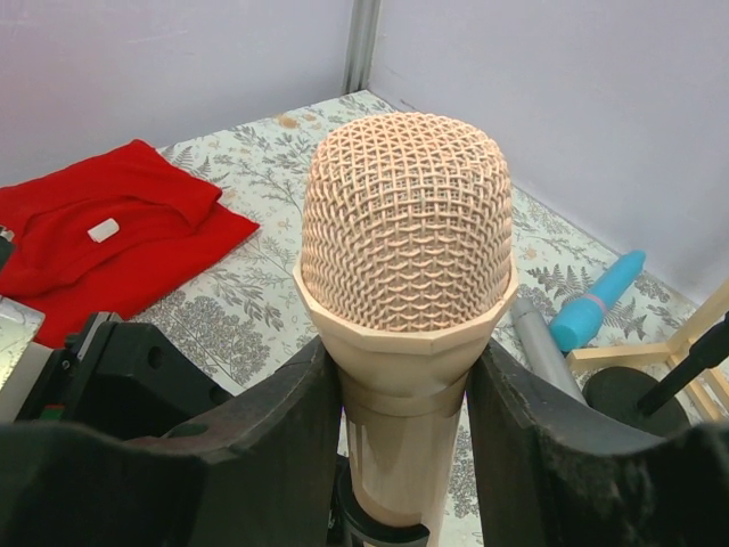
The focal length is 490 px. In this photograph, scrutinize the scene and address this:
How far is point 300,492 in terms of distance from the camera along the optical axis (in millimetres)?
83

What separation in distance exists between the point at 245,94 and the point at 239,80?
24mm

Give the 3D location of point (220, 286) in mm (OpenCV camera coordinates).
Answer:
(-142, 13, 505)

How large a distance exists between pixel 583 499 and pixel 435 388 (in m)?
0.062

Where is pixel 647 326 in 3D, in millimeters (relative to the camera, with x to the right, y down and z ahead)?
(341, 64, 562)

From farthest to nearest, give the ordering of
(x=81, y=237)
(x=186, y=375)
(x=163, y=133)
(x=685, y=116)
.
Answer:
(x=163, y=133)
(x=685, y=116)
(x=81, y=237)
(x=186, y=375)

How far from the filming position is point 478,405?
10.8 centimetres

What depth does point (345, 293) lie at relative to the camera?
9.7cm

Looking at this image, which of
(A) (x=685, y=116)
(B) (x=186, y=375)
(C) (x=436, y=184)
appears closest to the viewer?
(C) (x=436, y=184)

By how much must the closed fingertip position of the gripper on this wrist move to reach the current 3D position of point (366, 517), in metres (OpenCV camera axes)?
(-0.012, 0.056, 0.004)

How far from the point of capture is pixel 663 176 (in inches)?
23.09

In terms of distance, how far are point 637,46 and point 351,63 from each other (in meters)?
0.459

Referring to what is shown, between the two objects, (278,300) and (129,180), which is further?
(129,180)

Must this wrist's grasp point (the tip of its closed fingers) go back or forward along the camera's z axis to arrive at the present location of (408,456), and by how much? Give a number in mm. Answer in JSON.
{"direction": "back", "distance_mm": 20}

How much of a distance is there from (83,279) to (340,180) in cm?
44.8

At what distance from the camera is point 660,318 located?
0.574 meters

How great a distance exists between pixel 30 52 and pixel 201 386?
51.0 cm

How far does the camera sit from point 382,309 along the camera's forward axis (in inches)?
3.75

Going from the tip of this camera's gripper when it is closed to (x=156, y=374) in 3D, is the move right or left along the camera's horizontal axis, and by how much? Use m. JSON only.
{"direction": "left", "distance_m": 0.082}

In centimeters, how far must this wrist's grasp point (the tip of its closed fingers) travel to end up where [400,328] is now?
5.4

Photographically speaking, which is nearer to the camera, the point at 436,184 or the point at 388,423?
the point at 436,184

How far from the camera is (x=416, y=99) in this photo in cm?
81.4

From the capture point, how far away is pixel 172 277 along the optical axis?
1.610 ft

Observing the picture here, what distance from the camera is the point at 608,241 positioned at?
667 millimetres

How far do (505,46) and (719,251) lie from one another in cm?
38.8

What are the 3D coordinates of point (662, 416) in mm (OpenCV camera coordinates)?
(290, 139, 452)

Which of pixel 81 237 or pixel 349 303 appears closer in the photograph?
pixel 349 303
